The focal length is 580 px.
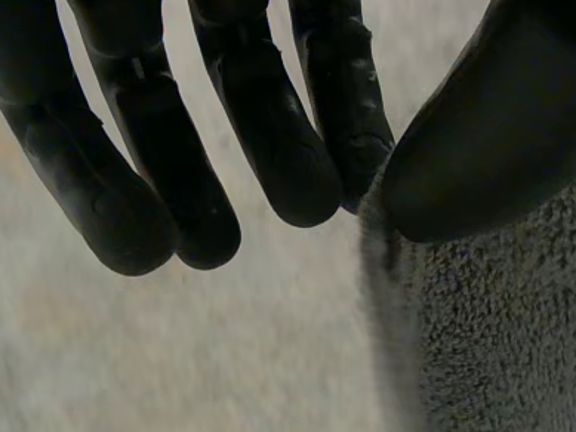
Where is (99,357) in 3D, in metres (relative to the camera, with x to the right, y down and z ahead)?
(-0.198, 0.150, 0.605)

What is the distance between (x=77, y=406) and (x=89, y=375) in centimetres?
3.4

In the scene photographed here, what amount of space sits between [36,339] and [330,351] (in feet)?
1.02

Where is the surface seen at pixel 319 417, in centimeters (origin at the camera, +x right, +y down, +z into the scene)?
(3.4, 22.2, 61.8)

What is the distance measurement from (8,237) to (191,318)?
20.9 centimetres

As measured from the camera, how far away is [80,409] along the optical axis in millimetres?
596

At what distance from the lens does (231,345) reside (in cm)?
62.1

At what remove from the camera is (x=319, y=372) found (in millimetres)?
626

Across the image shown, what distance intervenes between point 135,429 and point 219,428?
0.09 metres

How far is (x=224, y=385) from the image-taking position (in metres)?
0.61

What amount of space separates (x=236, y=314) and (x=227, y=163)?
0.547 feet

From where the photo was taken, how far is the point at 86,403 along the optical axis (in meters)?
0.60

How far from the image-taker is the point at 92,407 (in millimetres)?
597

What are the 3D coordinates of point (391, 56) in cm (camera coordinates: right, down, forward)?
(12.1, -18.5, 69.7)

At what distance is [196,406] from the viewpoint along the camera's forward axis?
0.61m

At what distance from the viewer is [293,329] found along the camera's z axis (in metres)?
0.63

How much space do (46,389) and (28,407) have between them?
0.083 feet

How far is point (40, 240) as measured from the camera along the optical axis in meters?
0.62
